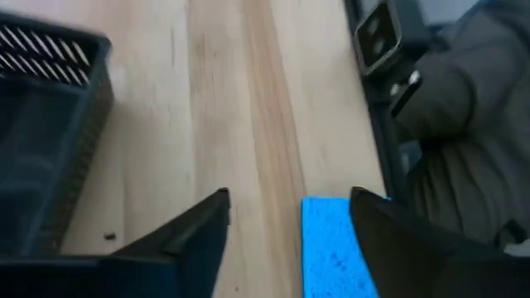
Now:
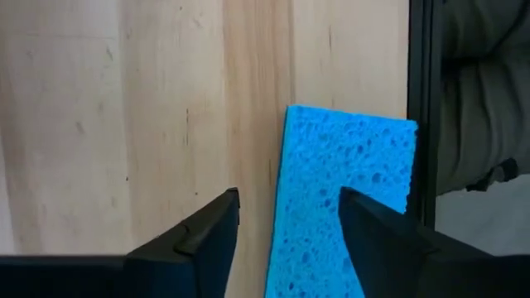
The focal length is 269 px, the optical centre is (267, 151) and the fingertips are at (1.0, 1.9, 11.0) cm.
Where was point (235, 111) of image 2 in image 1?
[267, 205]
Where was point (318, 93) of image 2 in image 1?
[321, 189]
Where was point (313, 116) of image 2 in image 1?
[320, 203]
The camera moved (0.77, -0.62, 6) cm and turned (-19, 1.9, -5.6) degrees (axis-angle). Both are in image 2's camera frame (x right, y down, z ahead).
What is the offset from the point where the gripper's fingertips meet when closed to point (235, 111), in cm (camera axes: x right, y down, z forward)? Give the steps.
Match in image 1: (267, 205)
Lens distortion: small
Corrected for the turn = (267, 205) rotated by (19, -1.9, 5.6) degrees = (257, 114)
Parallax in x = 257 - 235 = 22 px
Pixels from centre = 257 - 267 = -10 px
Depth = (focal length · move right - pixels from centre · move ahead) / parallax = (269 · 0.77 - (-10) · 6) / 22 = (207.13 - (-60)) / 22 = 267.13 / 22 = 12.1 cm
Right of the camera = (x - centre x) · depth / focal length = (235 - 267) · 12.1 / 269 = -1.4 cm
Down from the camera = (y - centre y) · depth / focal length = (111 - 151) · 12.1 / 269 = -1.8 cm
From the fingertips = (right, down, depth) - fingertips = (-1.4, -1.8, 12.1) - (1.0, 1.9, 11.0) = (-2.4, -3.7, 1.1) cm
If I closed now, would that point be between the fingertips? no
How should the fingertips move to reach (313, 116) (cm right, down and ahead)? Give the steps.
Match in image 1: (320, 203)
Lens distortion: small
Corrected for the turn = (320, 203) rotated by (19, -1.9, 5.6) degrees = (309, 117)
Parallax in x = 309 - 313 = -4 px, too small to triangulate
Estimated depth ≈ 11.0 cm
Right of the camera = (x - centre x) · depth / focal length = (313 - 267) · 11.0 / 269 = 1.9 cm
Down from the camera = (y - centre y) · depth / focal length = (116 - 151) · 11.0 / 269 = -1.4 cm
From the fingertips = (right, down, depth) - fingertips = (1.9, -1.4, 11.0) - (1.0, 1.9, 11.0) = (0.9, -3.3, 0.0) cm
If I closed now, would that point be between the fingertips? no
